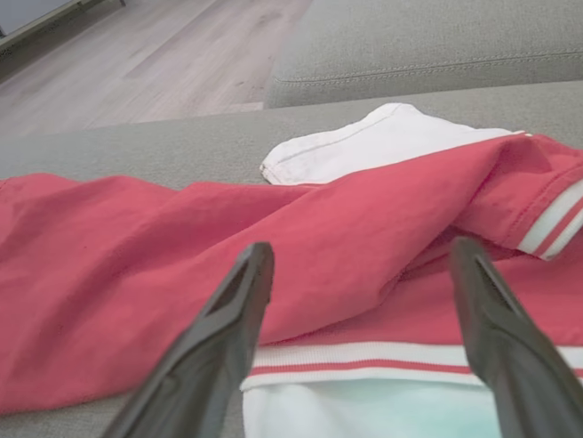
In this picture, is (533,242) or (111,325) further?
(111,325)

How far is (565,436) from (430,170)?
147 millimetres

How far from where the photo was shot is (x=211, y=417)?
7.4 cm

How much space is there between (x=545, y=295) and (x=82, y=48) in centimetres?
256.3

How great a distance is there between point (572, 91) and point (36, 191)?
38.9cm

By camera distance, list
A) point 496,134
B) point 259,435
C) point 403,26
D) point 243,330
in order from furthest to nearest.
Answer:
point 403,26, point 496,134, point 259,435, point 243,330

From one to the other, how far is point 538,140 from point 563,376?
175mm

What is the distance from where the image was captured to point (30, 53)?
249.8cm

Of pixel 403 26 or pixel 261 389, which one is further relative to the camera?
pixel 403 26

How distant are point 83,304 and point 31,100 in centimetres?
197.7

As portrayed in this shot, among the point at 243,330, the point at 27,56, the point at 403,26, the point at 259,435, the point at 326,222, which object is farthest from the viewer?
the point at 27,56

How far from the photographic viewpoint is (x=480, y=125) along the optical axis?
0.295 m

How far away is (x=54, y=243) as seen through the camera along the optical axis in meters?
0.276

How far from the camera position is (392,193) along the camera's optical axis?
7.61 inches

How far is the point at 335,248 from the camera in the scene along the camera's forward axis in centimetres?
18.7

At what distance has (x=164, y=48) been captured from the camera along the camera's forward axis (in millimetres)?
1971

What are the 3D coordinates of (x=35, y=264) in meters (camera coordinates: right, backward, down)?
(-0.148, -0.275, 0.027)

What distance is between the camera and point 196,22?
217.8cm

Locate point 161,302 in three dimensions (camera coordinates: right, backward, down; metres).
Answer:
(-0.057, -0.203, 0.037)

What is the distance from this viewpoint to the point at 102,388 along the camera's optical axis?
0.206 metres

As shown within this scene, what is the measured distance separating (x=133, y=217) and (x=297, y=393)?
5.24 inches

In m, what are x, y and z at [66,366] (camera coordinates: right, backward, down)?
(-0.102, -0.215, 0.067)

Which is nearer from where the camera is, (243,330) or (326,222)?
(243,330)
